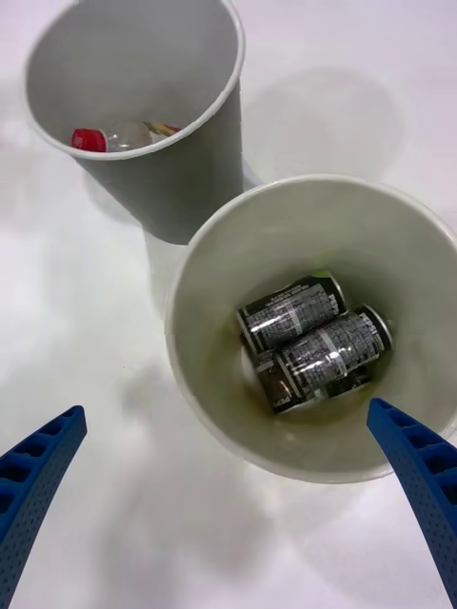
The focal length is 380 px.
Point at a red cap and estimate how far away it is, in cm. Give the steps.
Position in the image: (89, 139)
Edges: (71, 140), (105, 140)
Span in the image = 105 − 71 = 34 px
Physical span ≈ 3.7 cm
Depth = focal length × physical span / span in the image = 380 × 3.7 / 34 = 41.4 cm
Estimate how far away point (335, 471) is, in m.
0.228
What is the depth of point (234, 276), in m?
0.350
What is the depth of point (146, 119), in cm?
45.4
